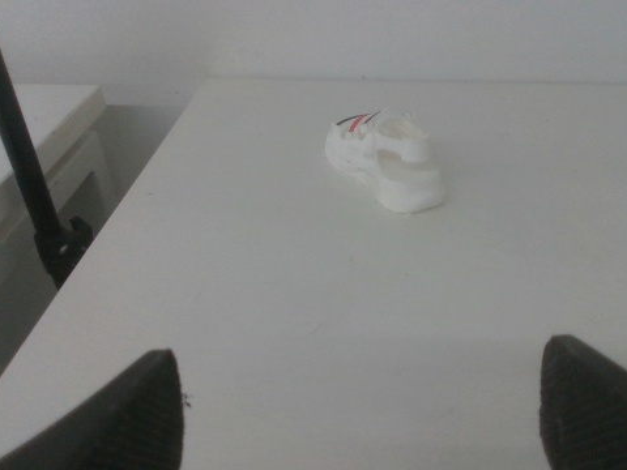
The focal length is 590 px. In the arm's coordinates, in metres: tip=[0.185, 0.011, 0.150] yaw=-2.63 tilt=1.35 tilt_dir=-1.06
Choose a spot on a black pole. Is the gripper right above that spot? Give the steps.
Black pole: at (15, 144)
Spot straight below the gripper: below the image
Offset right in the image ≈ -0.241 m
Offset up in the image ≈ 0.311 m
Image right, in the arm's axes = (cos(yaw), sin(yaw)) = (cos(-2.63), sin(-2.63)) = (-0.872, -0.490)
Image up, in the arm's axes = (-sin(yaw), cos(yaw)) = (0.490, -0.872)
Move = offset right × image right + offset up × image up = -0.241 × (-0.872, -0.490) + 0.311 × (0.490, -0.872) = (0.363, -0.153) m
Target = tip + move = (0.185, 0.011) + (0.363, -0.153) = (0.548, -0.142) m
Distance to move = √(0.363² + (-0.153)²) = 0.394 m
Lined up (within 0.02 m)? 0.394 ≥ 0.02, so no
